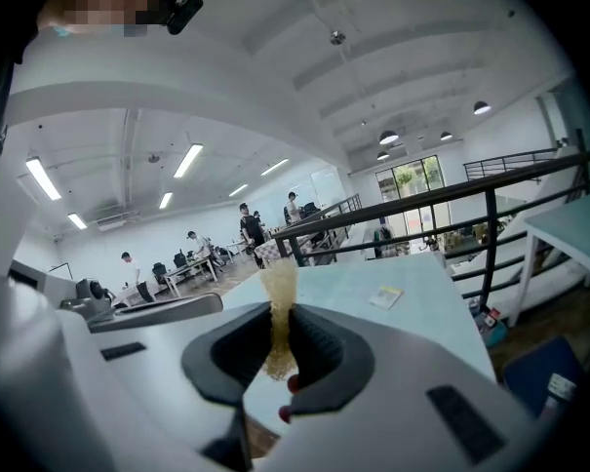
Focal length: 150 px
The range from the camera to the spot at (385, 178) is 16.6 feet.
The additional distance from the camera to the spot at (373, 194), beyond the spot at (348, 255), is 7.8 feet.
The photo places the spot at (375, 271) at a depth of 2.1 feet.
